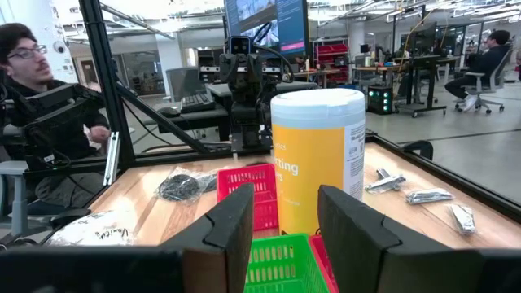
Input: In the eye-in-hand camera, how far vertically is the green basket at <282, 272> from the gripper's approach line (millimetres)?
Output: Down 196 millimetres.
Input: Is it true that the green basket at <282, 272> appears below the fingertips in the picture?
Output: Yes.
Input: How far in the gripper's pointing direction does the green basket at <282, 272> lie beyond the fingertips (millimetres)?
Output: 148 millimetres.
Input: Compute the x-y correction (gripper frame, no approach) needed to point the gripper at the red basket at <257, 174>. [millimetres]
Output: Left 18 millimetres, down 187 millimetres.
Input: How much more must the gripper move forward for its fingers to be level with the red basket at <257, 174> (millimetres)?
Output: 392 millimetres.
